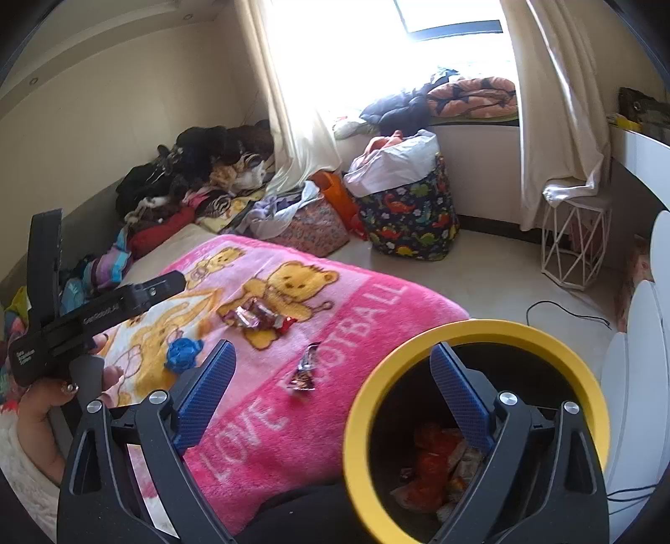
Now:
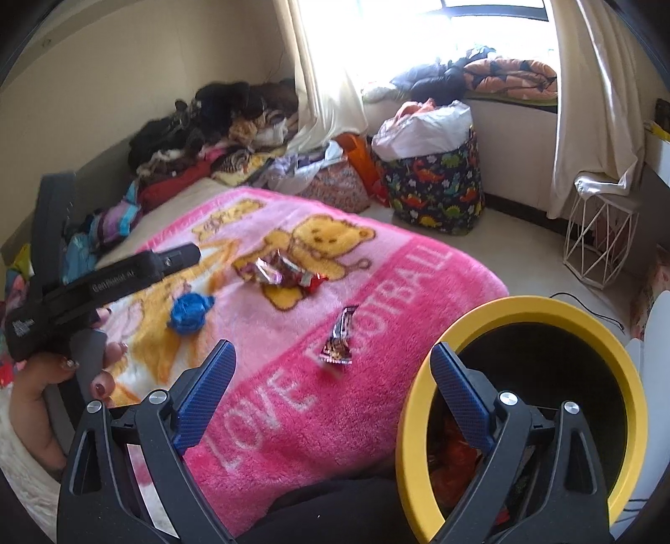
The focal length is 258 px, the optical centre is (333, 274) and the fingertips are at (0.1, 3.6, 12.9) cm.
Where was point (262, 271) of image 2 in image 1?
[242, 318]
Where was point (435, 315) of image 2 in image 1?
[387, 345]
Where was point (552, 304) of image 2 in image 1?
[506, 325]
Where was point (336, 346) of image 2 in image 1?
[302, 376]
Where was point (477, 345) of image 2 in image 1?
[419, 367]
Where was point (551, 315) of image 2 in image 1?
[505, 336]
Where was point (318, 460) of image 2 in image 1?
[291, 469]
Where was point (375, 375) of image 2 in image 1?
[335, 398]
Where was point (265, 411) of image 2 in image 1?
[247, 431]
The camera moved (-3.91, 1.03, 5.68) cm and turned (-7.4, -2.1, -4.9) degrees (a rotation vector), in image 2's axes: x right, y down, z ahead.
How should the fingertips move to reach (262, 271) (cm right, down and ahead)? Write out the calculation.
Match in image 1: (242, 318)
Lens distortion: too large to triangulate
Estimated depth ~ 36.1 cm
Right of the camera ~ -10.1 cm
Down from the camera ~ -0.4 cm
Offset = (right, down, depth) - fingertips = (-10.1, -0.4, 36.1) - (0.1, 3.6, 12.9) = (-10.2, -4.0, 23.2) cm
If I closed now, would that point be between the fingertips? no
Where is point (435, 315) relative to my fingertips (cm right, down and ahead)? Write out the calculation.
Match in image 1: (387, 345)
Lens distortion: too large to triangulate
Estimated depth ~ 26.9 cm
Right of the camera ~ 11.4 cm
Down from the camera ~ 4.5 cm
Offset = (right, down, depth) - fingertips = (11.4, 4.5, 26.9) - (0.1, 3.6, 12.9) = (11.3, 0.9, 14.0) cm
If I closed now, would that point be between the fingertips? no
